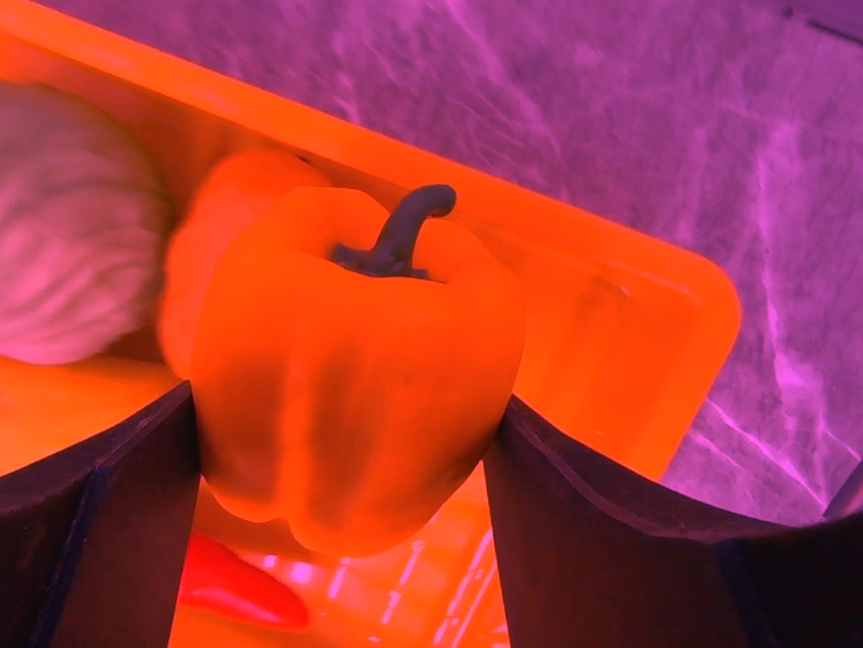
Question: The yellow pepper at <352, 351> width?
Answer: 2.6in

